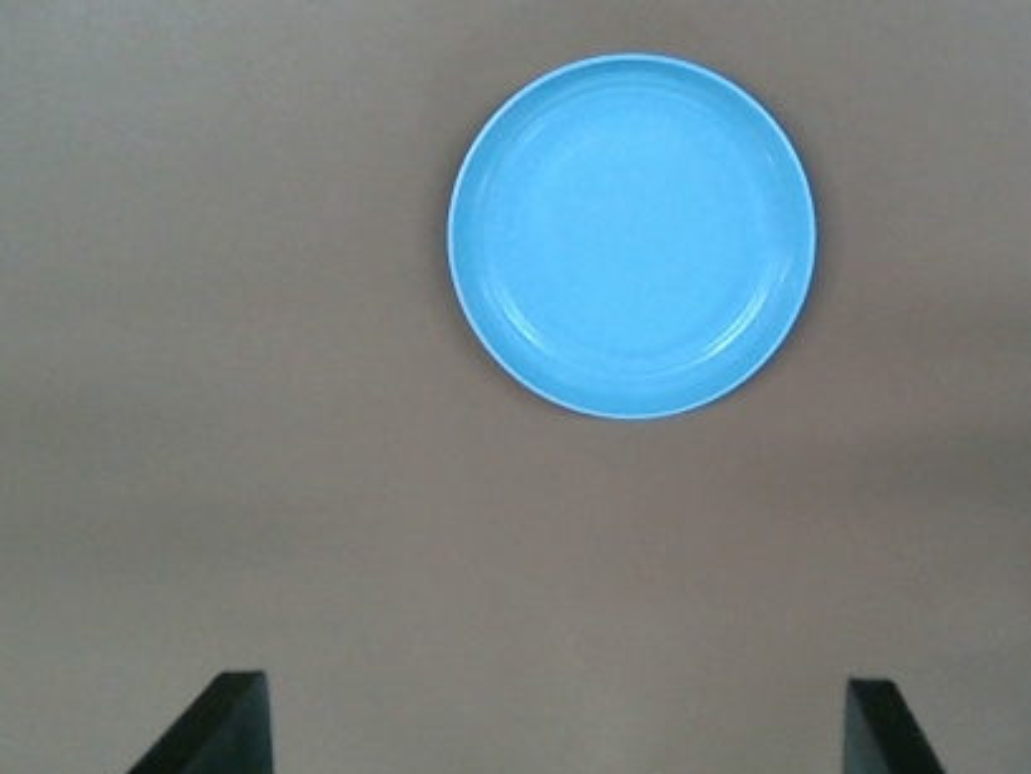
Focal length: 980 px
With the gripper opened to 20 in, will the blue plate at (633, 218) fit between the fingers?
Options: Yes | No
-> Yes
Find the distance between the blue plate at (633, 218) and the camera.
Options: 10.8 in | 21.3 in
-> 21.3 in
